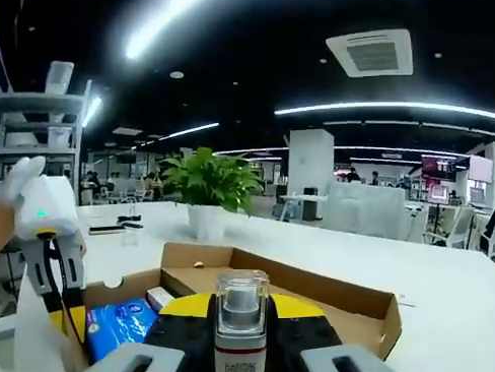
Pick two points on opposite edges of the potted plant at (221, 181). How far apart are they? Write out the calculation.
Real size ≈ 27.2 cm
Edges: (185, 203), (249, 166)
Size in pixels = sqrt((249 - 185)^2 + (203 - 166)^2) = 74 px
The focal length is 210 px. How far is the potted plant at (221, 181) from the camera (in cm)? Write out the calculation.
Depth = focal length * real size / size in pixels = 210 * 27.2 / 74 = 77.2 cm
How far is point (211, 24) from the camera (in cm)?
179.3
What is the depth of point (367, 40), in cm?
138.5
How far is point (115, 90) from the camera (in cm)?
324.4
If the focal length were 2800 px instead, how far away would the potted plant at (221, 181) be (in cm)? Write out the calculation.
Depth = focal length * real size / size in pixels = 2800 * 27.2 / 74 = 1029.2 cm
